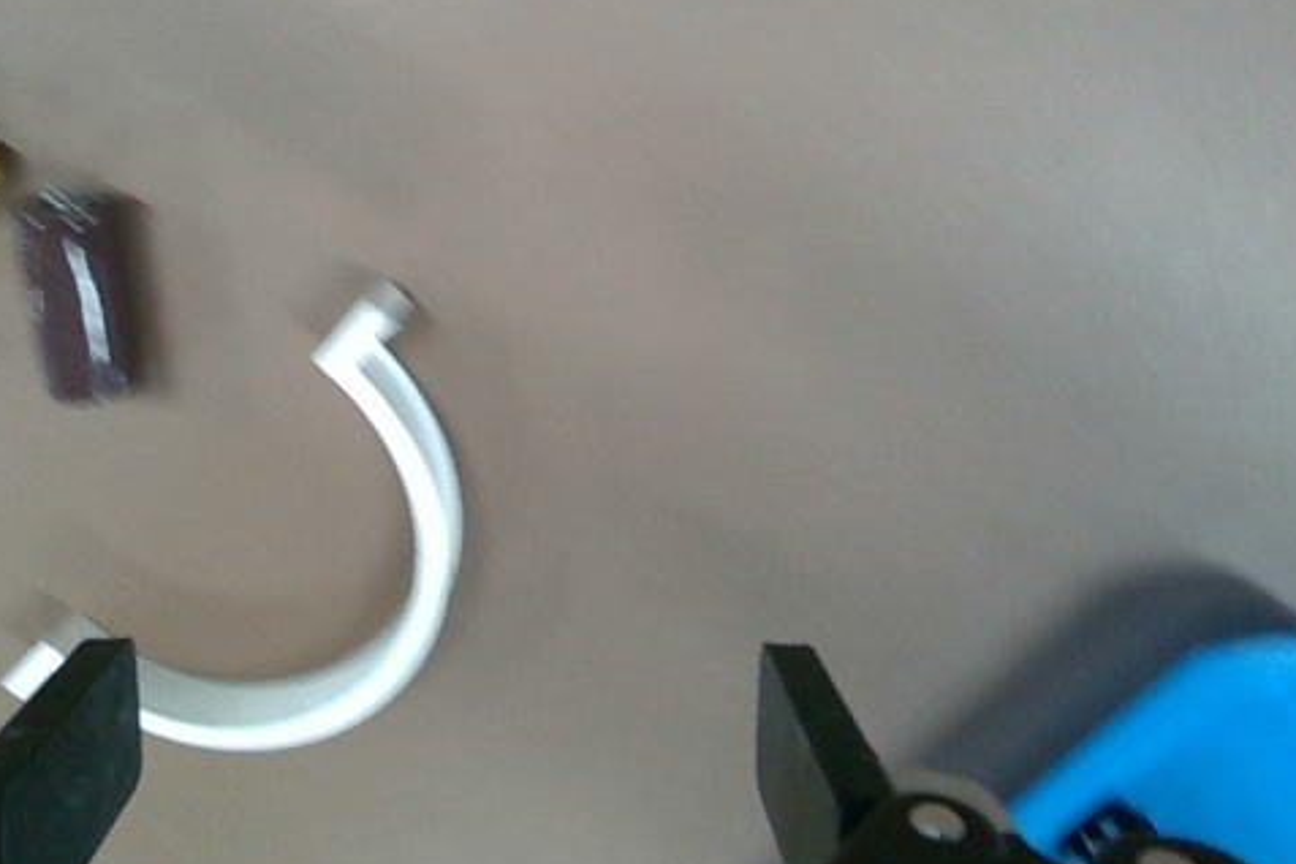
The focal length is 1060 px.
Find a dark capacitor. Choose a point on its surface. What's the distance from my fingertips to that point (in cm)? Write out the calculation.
Where the fingertips would meet: at (447, 700), depth ≈ 16.4 cm
Dark capacitor: at (74, 235), depth ≈ 31.1 cm
Forward = object depth − fingertip depth = 31.1 − 16.4 = 14.7 cm
Right of the fingertips ≈ -12.0 cm
Down from the fingertips ≈ -8.2 cm
Straight-line distance = √(forward² + right² + down²) = √(14.7² + (-12.0)² + (-8.2)²) = 20.7 cm
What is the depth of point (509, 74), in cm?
30.0
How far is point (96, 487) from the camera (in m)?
0.360
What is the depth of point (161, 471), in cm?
35.5
